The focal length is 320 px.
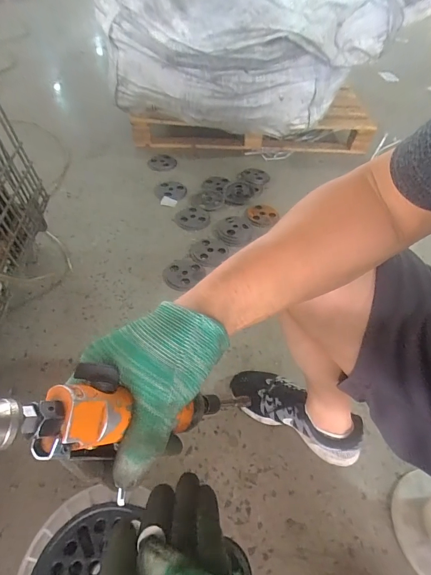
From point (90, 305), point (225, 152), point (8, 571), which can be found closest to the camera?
point (8, 571)

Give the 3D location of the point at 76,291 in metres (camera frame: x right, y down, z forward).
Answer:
(-0.400, 0.010, 0.920)

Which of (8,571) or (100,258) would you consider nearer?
(8,571)

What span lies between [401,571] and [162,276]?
2.737 ft

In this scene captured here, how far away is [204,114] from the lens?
3.982 ft

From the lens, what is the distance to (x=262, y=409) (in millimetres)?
680

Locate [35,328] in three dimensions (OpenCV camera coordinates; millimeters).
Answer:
(-464, 107, 822)

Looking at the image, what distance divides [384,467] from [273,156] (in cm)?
122.4

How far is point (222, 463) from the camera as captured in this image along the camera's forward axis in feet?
2.132

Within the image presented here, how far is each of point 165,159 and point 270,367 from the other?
39.46 inches

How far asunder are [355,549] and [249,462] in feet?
0.748

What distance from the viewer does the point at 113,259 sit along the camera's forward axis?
3.273 feet

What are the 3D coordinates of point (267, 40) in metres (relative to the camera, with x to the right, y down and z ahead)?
(0.158, -0.750, 0.970)

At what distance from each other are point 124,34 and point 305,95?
669 mm

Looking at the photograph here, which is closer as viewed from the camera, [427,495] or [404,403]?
[404,403]

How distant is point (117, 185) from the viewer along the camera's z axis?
45.65 inches

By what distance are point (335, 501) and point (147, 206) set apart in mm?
1011

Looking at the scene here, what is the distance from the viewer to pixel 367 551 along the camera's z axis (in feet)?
1.863

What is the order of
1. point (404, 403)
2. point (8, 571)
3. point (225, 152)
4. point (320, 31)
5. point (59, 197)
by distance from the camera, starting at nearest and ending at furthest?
point (404, 403) → point (8, 571) → point (320, 31) → point (59, 197) → point (225, 152)

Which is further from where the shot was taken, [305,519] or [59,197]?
[59,197]

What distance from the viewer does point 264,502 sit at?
2.010 feet

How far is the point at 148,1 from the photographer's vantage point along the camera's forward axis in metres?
0.950

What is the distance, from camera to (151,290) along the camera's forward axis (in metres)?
0.932
